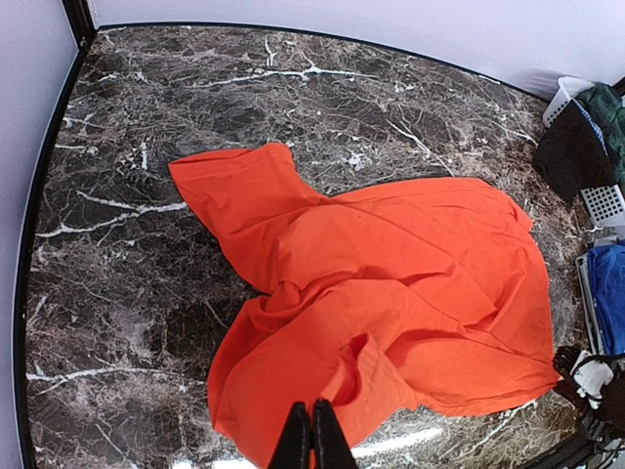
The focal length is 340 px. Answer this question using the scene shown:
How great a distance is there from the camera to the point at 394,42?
53.4 cm

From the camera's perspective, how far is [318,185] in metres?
0.401

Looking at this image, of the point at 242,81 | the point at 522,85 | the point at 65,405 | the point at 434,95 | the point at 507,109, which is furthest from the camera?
the point at 522,85

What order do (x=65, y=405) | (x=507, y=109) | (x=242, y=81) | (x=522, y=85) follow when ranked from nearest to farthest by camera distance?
(x=65, y=405), (x=242, y=81), (x=507, y=109), (x=522, y=85)

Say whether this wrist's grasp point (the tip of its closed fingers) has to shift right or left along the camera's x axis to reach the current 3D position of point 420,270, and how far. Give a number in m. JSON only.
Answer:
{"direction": "right", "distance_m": 0.137}

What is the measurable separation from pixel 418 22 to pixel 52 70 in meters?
0.606

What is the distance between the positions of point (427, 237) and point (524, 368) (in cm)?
23.8

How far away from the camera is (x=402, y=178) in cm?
43.3

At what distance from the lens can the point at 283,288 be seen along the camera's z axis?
0.316 metres

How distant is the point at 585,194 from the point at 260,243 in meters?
0.669

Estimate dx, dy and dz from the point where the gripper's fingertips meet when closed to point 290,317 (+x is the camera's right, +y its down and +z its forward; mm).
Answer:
(-15, 20, 209)

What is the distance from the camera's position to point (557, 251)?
47.7cm

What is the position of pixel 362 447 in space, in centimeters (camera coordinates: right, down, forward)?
(6.5, 23.5, 31.7)

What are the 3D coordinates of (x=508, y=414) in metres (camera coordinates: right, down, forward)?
(0.289, 0.253, 0.366)

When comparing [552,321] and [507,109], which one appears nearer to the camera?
[552,321]

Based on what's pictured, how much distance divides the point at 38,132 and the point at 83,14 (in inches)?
8.62

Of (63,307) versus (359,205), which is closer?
(63,307)

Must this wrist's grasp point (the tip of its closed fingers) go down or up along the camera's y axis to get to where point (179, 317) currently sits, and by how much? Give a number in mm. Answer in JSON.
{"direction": "down", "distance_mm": 29}

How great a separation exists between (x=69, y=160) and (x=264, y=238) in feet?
0.873

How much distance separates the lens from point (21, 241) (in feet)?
1.010

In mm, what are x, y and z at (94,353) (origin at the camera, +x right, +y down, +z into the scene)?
(-217, 122, 286)

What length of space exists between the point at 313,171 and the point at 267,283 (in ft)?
0.502

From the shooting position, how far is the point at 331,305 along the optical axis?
1.007ft

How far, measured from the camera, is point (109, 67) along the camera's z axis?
0.386 metres

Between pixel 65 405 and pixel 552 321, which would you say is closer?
pixel 65 405

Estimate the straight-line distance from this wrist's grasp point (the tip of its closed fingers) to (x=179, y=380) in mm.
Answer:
261

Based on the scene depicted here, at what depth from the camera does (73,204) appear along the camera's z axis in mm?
324
